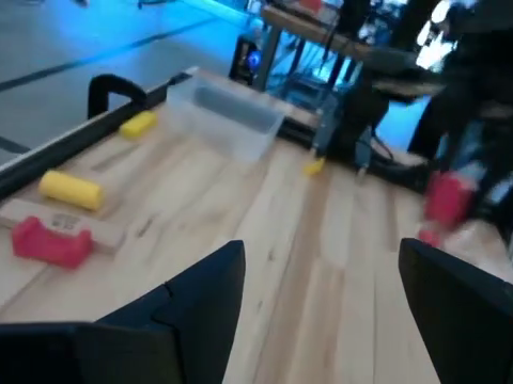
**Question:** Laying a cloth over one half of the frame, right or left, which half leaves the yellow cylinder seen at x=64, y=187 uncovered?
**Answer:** right

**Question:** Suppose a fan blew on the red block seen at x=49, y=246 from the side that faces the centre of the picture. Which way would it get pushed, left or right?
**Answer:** left

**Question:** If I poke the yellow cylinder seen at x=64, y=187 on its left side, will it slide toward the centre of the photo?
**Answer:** yes

